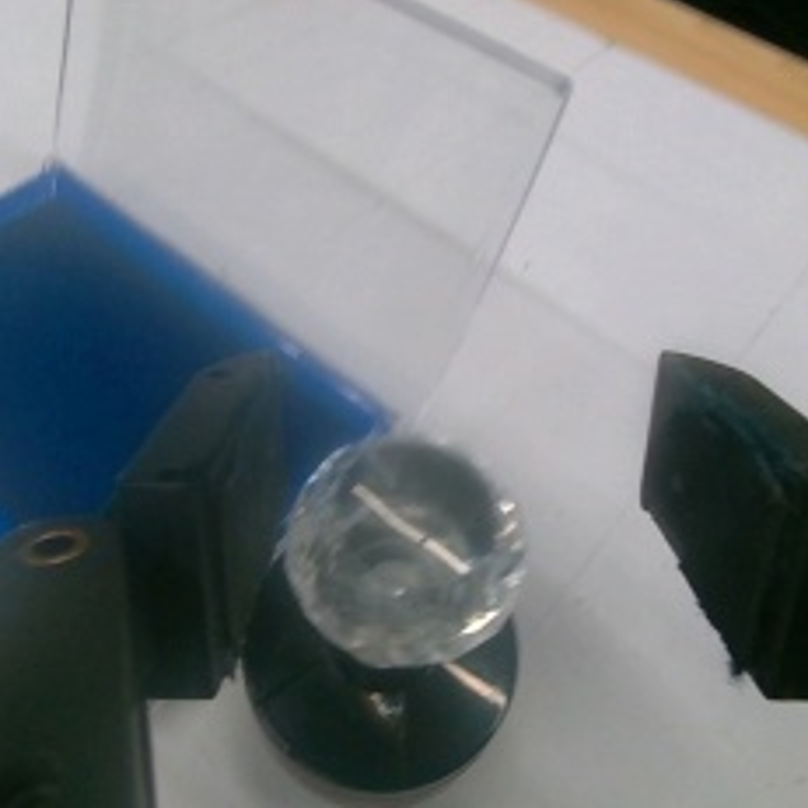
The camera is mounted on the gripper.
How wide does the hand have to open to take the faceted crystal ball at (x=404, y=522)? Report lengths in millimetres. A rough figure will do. roughly 33 millimetres
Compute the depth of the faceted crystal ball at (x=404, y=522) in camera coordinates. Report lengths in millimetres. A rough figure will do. roughly 106 millimetres
